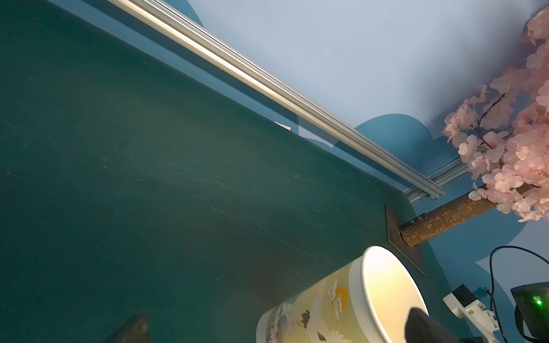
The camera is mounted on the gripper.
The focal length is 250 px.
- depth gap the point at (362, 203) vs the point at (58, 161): 34.9 cm
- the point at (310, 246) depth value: 42.3 cm
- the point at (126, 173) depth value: 29.4 cm
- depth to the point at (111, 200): 27.0 cm
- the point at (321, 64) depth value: 49.9 cm
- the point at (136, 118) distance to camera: 33.9 cm
